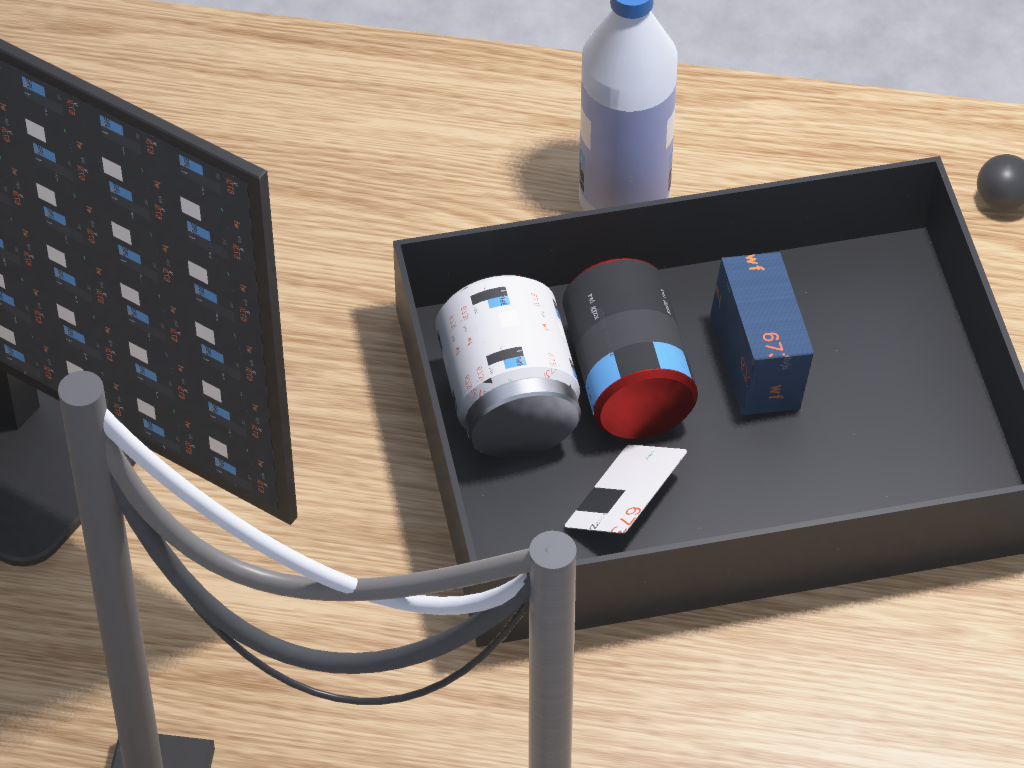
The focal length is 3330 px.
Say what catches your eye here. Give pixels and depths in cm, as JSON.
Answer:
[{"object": "box", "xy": [761, 333], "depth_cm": 230.0}, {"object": "ball", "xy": [1002, 183], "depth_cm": 242.7}]

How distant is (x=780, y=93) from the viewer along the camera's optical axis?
8.315ft

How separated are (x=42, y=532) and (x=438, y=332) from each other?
30.6 cm

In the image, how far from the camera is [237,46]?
256.6 centimetres

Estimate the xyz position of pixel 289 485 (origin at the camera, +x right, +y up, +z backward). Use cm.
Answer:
(-14.3, -6.5, -213.8)

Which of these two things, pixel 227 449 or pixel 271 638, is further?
pixel 227 449

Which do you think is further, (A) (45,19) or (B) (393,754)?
(A) (45,19)

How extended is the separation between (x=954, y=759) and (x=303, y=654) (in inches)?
18.32

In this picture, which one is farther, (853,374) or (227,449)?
(853,374)

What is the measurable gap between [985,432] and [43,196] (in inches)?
27.30

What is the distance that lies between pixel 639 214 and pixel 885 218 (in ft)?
0.628

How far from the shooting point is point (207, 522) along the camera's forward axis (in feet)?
7.491

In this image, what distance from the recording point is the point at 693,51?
3.541 metres

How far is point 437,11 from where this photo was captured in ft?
11.741

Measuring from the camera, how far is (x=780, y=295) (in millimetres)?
2324

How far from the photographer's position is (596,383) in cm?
228.5

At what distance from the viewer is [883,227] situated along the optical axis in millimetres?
2436

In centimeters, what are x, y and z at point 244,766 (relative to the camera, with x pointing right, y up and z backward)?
(-17.4, -24.9, -216.1)
